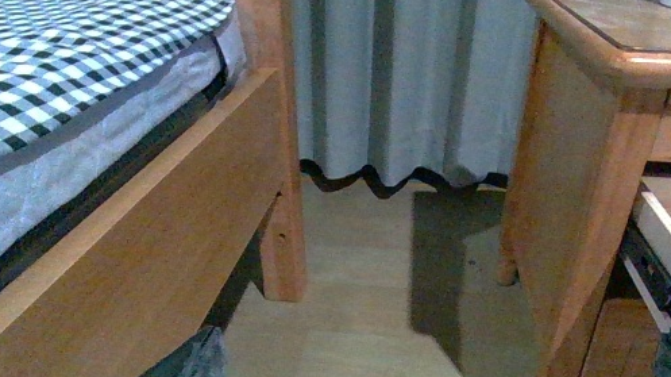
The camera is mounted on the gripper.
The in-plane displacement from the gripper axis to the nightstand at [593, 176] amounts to 0.173 m right and 0.121 m down.
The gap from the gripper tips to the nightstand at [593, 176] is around 0.417 m.
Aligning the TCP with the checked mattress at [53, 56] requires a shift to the left.
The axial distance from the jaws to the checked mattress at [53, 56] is 0.283 m.
